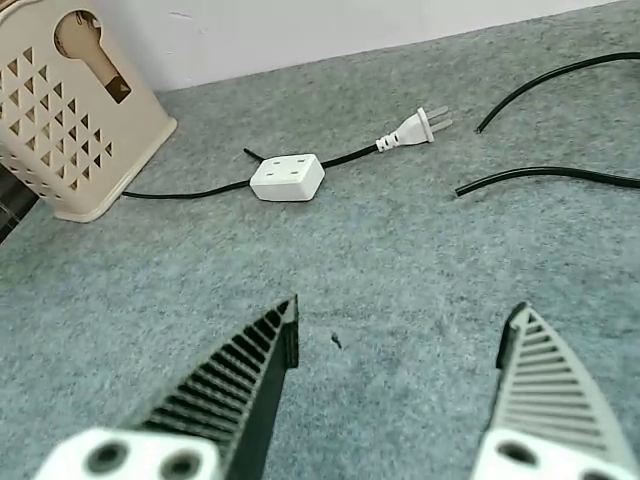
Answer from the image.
Farther one, the white socket block at [287, 177] or the surface at [84, 59]? Reply in plain English.
Answer:
Between the white socket block at [287, 177] and the surface at [84, 59], the more distant from the lens is the surface at [84, 59].
How much farther than the surface at [156, 349] is the surface at [52, 240] from the camera (inches)? Reply in plain English.
Answer:
The difference in camera distance, the surface at [52, 240] minus the surface at [156, 349], is 4.1 in.
From this vantage point, how far off is the surface at [425, 233] (inches)? Reply in plain English.
Answer:
The camera is separated from the surface at [425, 233] by 10.1 in.
Distance of the surface at [434, 444] relative to the white socket block at [287, 177] (inches)? Reply in plain English.
Answer:
The direct distance between the white socket block at [287, 177] and the surface at [434, 444] works out to 6.9 in.
Find the depth of the surface at [129, 376]. Use inches. Reply in plain English.
Answer:
The z-distance from the camera to the surface at [129, 376] is 9.8 in.
Tell me the distance from the viewpoint to the surface at [176, 199]. Use inches. Reply in plain English.
Answer:
The distance from the camera to the surface at [176, 199] is 14.0 in.
distance camera the surface at [434, 444]
Use inches. Reply in plain English.
Answer:
Seen from the camera, the surface at [434, 444] lies at a depth of 7.2 in.
